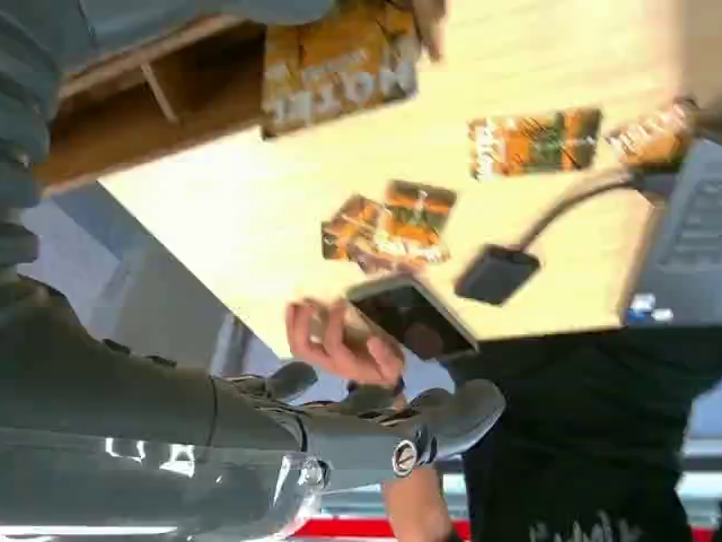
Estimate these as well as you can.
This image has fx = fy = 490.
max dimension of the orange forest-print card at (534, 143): 101 mm.
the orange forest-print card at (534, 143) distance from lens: 404 mm.
